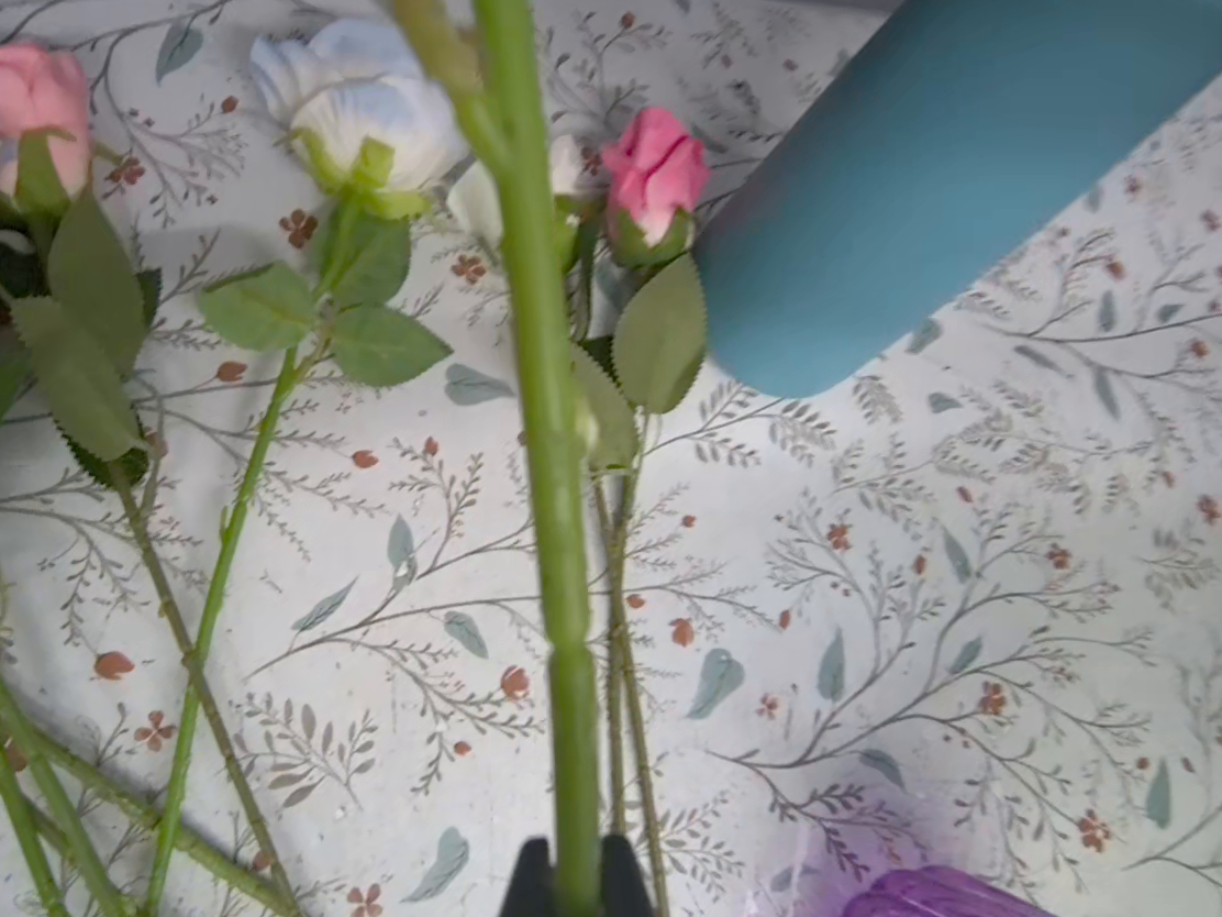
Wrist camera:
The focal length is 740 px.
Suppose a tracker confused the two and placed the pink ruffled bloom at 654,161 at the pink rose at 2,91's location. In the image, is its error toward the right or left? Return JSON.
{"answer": "left"}
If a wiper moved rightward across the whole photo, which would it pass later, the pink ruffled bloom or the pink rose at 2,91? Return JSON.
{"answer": "the pink ruffled bloom"}
